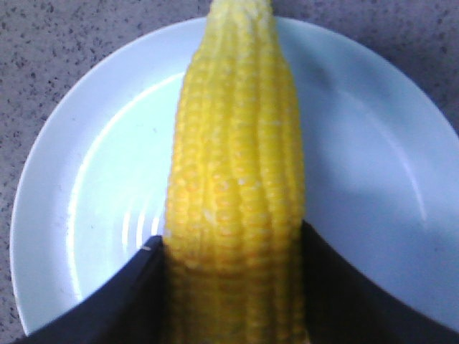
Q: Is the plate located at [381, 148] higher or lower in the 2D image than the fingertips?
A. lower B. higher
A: B. higher
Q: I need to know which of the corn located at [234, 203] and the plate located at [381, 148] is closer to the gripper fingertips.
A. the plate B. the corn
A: B. the corn
